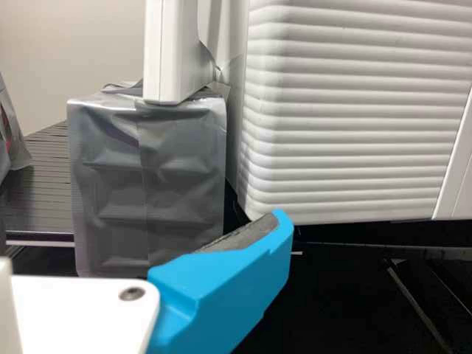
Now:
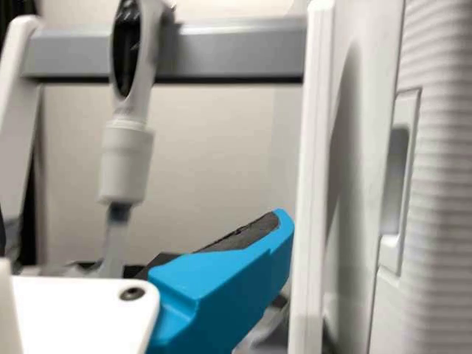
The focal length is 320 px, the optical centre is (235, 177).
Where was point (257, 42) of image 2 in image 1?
out of view
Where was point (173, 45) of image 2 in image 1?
out of view
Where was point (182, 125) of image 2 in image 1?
out of view
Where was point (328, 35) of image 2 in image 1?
out of view
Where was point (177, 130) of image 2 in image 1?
out of view
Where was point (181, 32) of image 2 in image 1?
out of view
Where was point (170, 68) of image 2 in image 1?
out of view
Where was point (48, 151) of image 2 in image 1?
out of view
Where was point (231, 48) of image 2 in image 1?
out of view
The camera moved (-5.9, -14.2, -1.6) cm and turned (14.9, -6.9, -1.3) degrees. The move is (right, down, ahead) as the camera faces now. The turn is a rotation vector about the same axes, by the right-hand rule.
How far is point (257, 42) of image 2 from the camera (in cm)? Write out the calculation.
In image 1: out of view, so can't triangulate
Depth by eye ≈ 25.4 cm
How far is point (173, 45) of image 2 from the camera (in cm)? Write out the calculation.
In image 1: out of view, so can't triangulate
Depth by eye ≈ 26.4 cm
